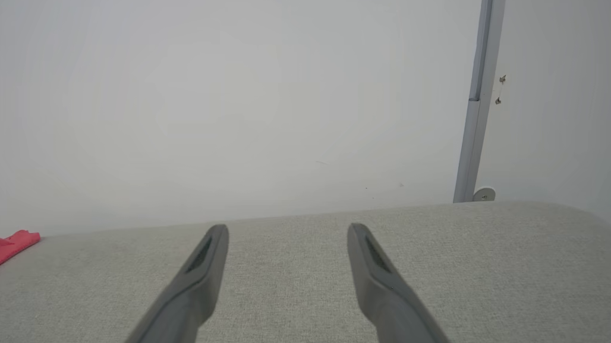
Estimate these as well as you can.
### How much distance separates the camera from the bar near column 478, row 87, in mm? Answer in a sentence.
The depth of the bar near column 478, row 87 is 533 millimeters.

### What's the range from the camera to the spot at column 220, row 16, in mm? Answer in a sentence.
The camera sees the spot at column 220, row 16 at a depth of 443 millimeters.

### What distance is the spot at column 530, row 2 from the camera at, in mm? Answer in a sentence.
From the viewpoint of this photo, the spot at column 530, row 2 is 482 millimeters away.

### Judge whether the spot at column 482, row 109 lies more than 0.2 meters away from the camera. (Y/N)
Y

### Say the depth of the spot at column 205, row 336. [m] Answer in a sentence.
The spot at column 205, row 336 appears at a camera distance of 0.253 meters.

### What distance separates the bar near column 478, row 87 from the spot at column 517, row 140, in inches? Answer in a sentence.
The bar near column 478, row 87 and the spot at column 517, row 140 sit about 5.5 inches from each other.

